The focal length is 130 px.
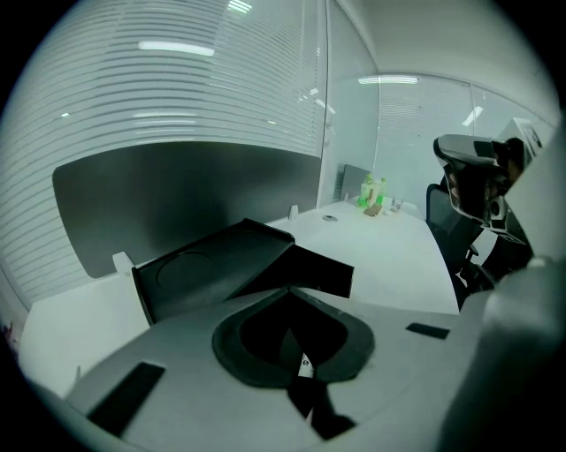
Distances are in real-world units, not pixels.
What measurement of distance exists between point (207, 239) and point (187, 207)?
9.6 cm

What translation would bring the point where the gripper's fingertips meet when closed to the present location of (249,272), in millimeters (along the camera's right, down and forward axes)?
(-55, 14, 61)

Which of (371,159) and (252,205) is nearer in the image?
(252,205)

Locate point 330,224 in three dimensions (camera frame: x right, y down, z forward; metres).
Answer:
(0.181, 0.007, 0.510)

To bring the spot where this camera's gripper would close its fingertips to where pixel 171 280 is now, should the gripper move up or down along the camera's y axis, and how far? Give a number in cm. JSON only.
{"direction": "down", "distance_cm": 2.2}

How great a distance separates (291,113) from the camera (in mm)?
392

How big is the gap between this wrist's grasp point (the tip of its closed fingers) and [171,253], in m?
0.205

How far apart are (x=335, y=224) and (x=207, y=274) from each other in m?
0.476

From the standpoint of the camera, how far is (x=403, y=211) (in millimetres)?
844

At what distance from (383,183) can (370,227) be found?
1.723ft

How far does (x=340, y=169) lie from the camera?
2.574 ft

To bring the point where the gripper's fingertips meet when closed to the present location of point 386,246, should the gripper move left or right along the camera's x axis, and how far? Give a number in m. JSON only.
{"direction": "right", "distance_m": 0.331}

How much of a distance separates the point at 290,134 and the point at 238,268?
1.519 ft

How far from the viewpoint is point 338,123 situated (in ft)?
1.968

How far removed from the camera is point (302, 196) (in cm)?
53.9

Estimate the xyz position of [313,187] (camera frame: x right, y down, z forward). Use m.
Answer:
(0.129, -0.157, 0.574)

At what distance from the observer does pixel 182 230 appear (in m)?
0.258

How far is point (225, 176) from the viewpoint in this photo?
29.1cm

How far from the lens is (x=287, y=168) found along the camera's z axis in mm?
426

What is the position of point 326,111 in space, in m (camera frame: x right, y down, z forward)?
(0.197, -0.522, 0.500)

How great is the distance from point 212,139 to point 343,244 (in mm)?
460

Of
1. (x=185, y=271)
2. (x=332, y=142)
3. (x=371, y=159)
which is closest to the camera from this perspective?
(x=185, y=271)

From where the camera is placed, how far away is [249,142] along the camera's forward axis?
0.337m

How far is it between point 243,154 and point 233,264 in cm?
26.4

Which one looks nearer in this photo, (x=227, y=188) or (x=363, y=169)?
(x=227, y=188)

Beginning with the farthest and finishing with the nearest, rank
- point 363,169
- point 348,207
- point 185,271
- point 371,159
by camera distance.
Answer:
1. point 371,159
2. point 363,169
3. point 348,207
4. point 185,271

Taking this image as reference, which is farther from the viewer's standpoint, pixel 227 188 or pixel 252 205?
pixel 252 205
